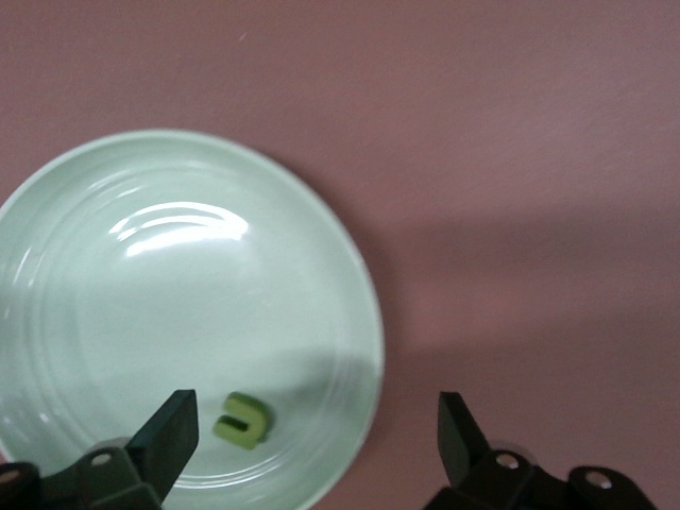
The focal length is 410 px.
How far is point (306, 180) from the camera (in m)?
0.206
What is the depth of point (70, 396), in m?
0.217
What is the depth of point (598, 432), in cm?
21.2
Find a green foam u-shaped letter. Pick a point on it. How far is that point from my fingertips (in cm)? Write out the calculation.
Where the fingertips would meet: at (317, 415), depth ≈ 16.4 cm
Green foam u-shaped letter: at (244, 420), depth ≈ 20.8 cm
Ahead = object depth − fingertip depth = 20.8 − 16.4 = 4.4 cm
Right of the fingertips ≈ -4.0 cm
Down from the fingertips ≈ 1.9 cm
Total distance = √(ahead² + right² + down²) = √(4.4² + (-4.0)² + 1.9²) = 6.2 cm
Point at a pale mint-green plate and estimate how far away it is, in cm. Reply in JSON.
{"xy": [96, 308], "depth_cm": 21.3}
